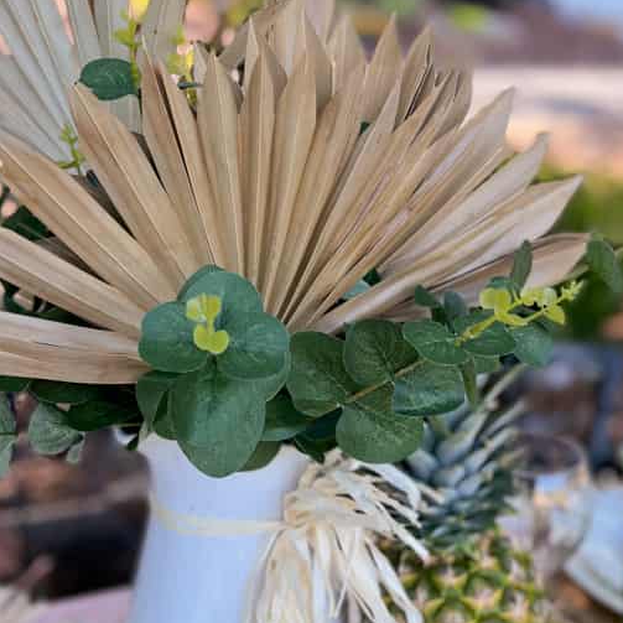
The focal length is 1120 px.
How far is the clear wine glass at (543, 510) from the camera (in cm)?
97.0
